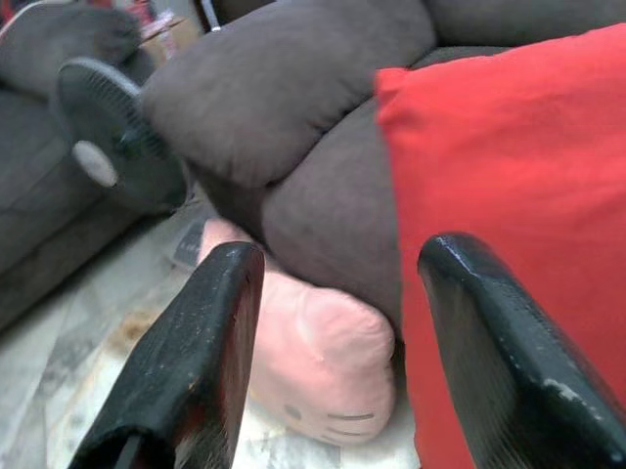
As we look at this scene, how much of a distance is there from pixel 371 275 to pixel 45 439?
2.609ft

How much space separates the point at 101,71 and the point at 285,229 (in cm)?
47.7

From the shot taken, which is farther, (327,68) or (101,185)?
(101,185)

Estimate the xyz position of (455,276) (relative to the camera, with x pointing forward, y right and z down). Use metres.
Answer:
(0.082, 0.028, 0.008)

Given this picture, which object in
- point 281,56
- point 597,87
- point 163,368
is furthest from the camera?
point 281,56

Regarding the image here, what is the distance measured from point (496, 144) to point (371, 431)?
450 millimetres

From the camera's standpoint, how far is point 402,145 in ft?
1.072

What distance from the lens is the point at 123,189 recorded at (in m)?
0.822

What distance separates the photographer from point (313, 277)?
22.10 inches

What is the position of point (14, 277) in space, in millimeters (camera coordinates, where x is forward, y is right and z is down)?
(886, -683, 95)

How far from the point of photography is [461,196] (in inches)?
12.20

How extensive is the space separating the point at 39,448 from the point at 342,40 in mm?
974

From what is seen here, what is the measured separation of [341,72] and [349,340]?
0.404m

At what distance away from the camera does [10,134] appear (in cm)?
86.1

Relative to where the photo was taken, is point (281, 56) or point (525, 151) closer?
point (525, 151)

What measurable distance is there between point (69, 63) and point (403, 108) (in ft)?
2.316

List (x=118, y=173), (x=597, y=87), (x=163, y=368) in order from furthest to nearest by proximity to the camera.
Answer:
(x=118, y=173)
(x=597, y=87)
(x=163, y=368)

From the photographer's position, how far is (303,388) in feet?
1.770

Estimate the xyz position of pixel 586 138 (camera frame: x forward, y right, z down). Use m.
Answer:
(0.262, 0.178, -0.065)

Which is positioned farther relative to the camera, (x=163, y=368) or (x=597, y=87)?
(x=597, y=87)

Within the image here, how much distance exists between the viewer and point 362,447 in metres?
0.614

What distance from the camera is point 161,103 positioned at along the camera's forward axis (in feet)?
1.738

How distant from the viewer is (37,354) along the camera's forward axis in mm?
943
